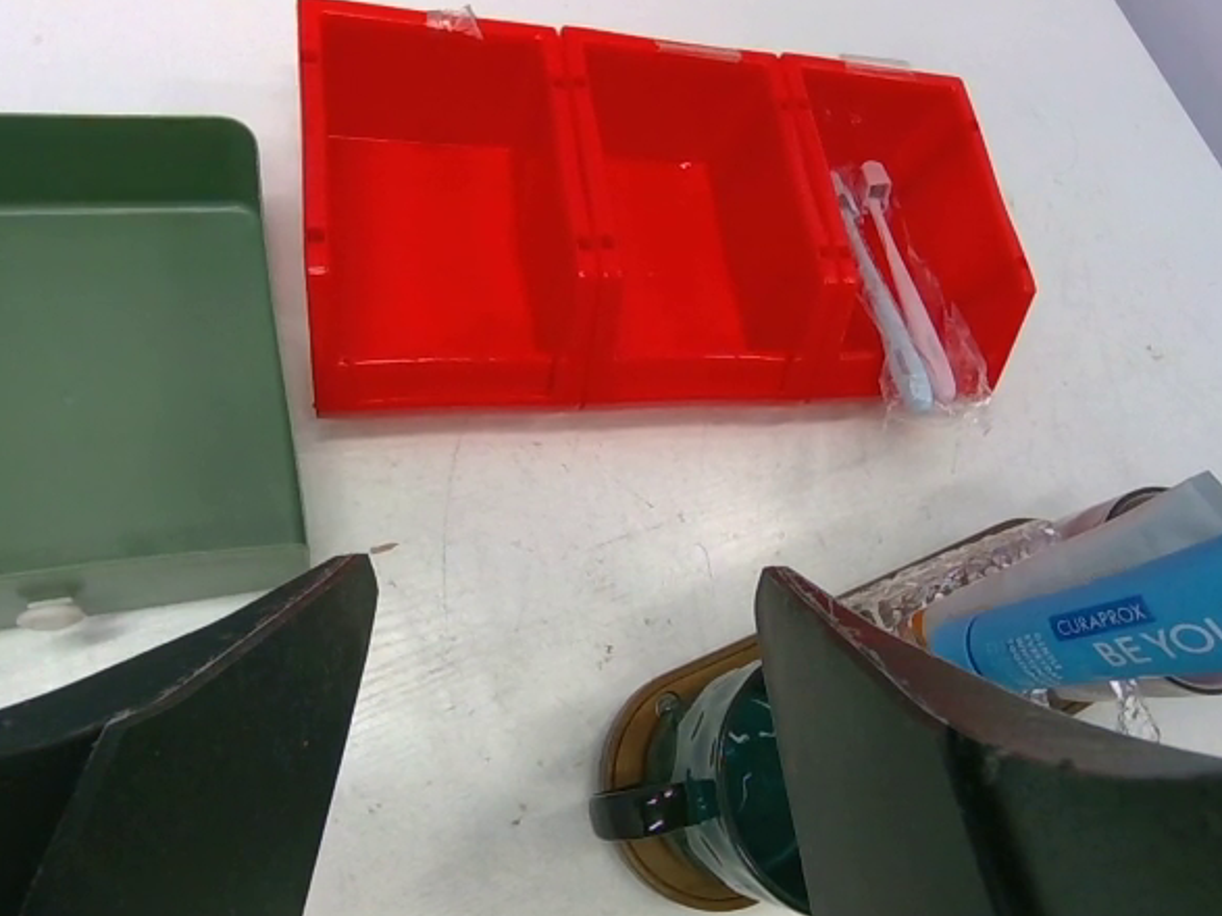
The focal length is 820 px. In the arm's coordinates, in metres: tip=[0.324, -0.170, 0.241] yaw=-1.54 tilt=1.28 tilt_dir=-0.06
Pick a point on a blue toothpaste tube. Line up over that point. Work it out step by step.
Blue toothpaste tube: at (1173, 617)
Going straight down, the gripper lands at: (431, 712)
Error right in the image: about 0.176 m
Error up in the image: about 0.011 m
Image right, in the arm's axes = (cos(yaw), sin(yaw)) = (cos(-1.54), sin(-1.54)) = (0.031, -1.000)
Image up, in the arm's axes = (-sin(yaw), cos(yaw)) = (1.000, 0.031)
Move = error right * image right + error up * image up = 0.176 * (0.031, -1.000) + 0.011 * (1.000, 0.031) = (0.016, -0.176) m
Target = tip + move = (0.324, -0.170) + (0.016, -0.176) = (0.340, -0.346) m
Length of the move = sqrt(0.016^2 + (-0.176)^2) = 0.177 m
Lined up already (within 0.02 m)? 0.177 >= 0.02, so no
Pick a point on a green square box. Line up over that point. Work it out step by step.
Green square box: at (115, 471)
Going straight down, the gripper lands at: (431, 712)
Error right in the image: about -0.142 m
Error up in the image: about 0.091 m
Image right, in the arm's axes = (cos(yaw), sin(yaw)) = (cos(-1.54), sin(-1.54)) = (0.031, -1.000)
Image up, in the arm's axes = (-sin(yaw), cos(yaw)) = (1.000, 0.031)
Move = error right * image right + error up * image up = -0.142 * (0.031, -1.000) + 0.091 * (1.000, 0.031) = (0.087, 0.145) m
Target = tip + move = (0.324, -0.170) + (0.087, 0.145) = (0.411, -0.025) m
Length of the move = sqrt(0.087^2 + 0.145^2) = 0.169 m
Lined up already (within 0.02 m)? 0.169 >= 0.02, so no
